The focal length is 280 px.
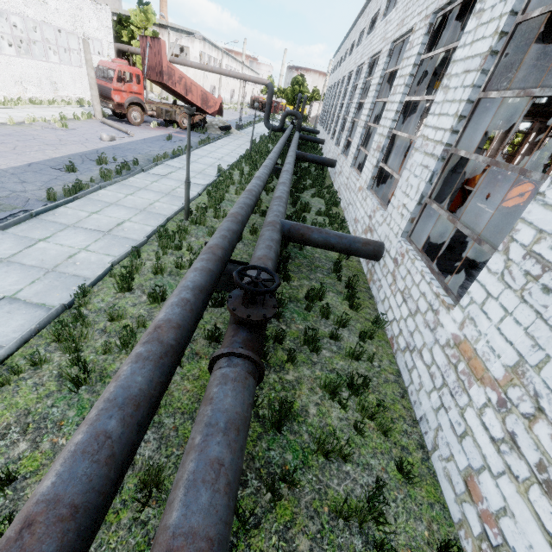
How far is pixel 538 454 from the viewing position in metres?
2.75

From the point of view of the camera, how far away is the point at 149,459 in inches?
136

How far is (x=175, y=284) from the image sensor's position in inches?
253

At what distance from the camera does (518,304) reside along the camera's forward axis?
331 centimetres

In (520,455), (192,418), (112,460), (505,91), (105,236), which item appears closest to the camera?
(112,460)

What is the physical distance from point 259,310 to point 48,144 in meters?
15.8

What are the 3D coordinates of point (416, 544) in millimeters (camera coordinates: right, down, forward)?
(1667, 3196, 3283)

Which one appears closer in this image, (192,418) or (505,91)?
(192,418)

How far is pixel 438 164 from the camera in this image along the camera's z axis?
593 centimetres

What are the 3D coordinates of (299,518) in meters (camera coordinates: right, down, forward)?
(0.28, 2.87, 3.27)

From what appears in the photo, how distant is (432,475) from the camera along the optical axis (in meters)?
3.99

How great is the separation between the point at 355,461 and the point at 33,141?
59.8 ft

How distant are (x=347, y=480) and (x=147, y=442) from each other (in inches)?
106

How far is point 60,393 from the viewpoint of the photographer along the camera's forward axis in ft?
12.8

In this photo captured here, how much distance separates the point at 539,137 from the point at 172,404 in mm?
35741

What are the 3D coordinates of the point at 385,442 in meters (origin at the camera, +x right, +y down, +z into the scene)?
(1.70, 2.57, 4.27)

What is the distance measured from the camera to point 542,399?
111 inches

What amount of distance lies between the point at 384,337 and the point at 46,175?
41.5 feet

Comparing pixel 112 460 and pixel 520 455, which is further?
pixel 520 455

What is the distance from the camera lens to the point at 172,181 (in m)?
12.4

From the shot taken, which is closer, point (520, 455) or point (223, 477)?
point (223, 477)

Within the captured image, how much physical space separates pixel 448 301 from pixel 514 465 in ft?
7.73

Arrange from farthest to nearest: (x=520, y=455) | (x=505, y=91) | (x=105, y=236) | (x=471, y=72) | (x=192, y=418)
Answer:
(x=105, y=236)
(x=471, y=72)
(x=505, y=91)
(x=192, y=418)
(x=520, y=455)
